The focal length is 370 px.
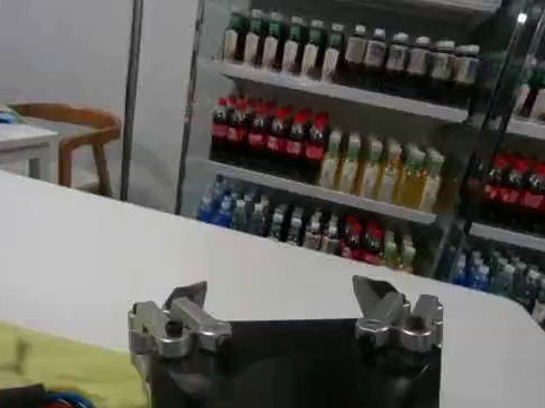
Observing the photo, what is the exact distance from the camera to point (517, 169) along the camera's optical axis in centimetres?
124.3

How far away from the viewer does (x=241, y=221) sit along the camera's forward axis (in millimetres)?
1435

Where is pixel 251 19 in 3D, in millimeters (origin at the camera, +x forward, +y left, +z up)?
(1281, 73, 640)

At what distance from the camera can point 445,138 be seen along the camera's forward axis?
1.391 m

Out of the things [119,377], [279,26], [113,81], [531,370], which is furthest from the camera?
[113,81]

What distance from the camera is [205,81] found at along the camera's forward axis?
191.2 centimetres

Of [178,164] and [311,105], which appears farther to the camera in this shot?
[178,164]

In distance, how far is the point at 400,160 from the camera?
1332 millimetres

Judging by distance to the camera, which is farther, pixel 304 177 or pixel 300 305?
pixel 304 177

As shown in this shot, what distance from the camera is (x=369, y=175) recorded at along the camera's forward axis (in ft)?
4.313

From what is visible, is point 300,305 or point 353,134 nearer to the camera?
point 300,305

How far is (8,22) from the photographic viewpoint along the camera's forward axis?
6.835 ft

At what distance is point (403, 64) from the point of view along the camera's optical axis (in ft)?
3.991

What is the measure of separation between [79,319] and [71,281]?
7.7 centimetres

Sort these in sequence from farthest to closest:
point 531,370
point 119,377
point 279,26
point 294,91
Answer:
point 294,91, point 279,26, point 531,370, point 119,377

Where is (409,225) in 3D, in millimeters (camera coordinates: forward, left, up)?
(1504, -562, -89)

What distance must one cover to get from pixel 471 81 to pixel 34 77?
2.271 metres

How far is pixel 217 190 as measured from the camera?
5.159 ft

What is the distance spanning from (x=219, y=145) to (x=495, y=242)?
1.166 metres

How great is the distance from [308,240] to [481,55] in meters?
0.852

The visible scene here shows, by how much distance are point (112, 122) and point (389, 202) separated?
1333mm

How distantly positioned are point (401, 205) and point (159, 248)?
1.008m

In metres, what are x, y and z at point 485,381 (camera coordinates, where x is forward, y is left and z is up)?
(0.401, -0.238, -0.199)
